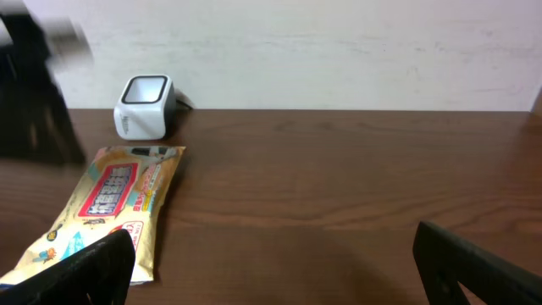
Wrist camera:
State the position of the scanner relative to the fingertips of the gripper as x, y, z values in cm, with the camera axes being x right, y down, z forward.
[-21.1, -11.4, 37.5]

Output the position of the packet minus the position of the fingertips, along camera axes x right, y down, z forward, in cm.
[-17.3, 2.3, 20.7]

